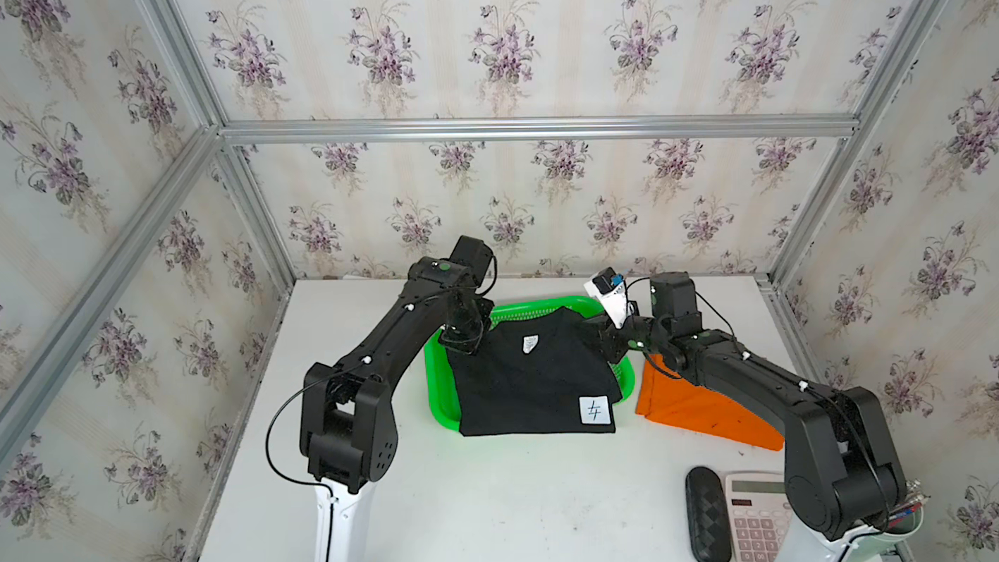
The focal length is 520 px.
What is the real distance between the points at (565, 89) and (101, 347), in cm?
84.7
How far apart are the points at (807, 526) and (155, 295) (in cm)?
99.7
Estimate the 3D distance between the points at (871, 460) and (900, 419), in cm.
52.0
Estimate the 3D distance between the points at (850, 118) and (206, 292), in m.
1.247
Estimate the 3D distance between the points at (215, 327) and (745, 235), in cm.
114.4
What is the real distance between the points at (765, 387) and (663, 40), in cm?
63.8
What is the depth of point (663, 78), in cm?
92.8
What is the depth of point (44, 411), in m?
0.589
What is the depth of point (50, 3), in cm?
63.9
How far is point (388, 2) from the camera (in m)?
0.833
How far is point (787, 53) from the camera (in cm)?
89.8
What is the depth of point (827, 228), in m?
1.107
